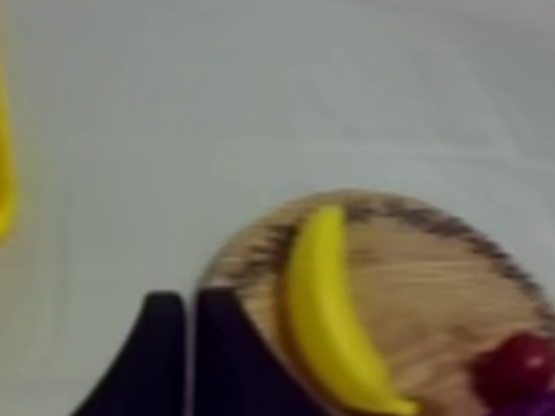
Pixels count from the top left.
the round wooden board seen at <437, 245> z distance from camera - 61.5cm
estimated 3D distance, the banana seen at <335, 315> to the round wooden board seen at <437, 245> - 16.0cm
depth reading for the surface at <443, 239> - 62.1cm
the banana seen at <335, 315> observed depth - 48.8cm
